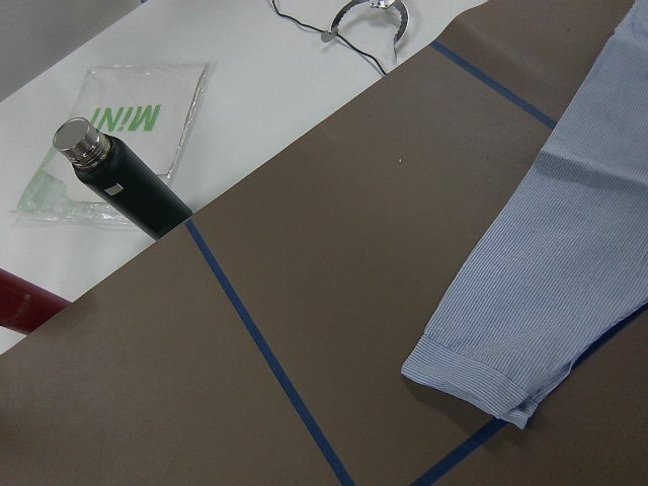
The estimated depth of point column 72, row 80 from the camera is 0.989 m.
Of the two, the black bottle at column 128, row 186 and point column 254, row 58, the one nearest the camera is the black bottle at column 128, row 186.
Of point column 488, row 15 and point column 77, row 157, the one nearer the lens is point column 77, row 157.
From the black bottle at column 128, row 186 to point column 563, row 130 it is 0.518 m.
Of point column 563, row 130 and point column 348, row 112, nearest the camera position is point column 563, row 130.
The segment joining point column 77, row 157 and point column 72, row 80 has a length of 0.571 m.
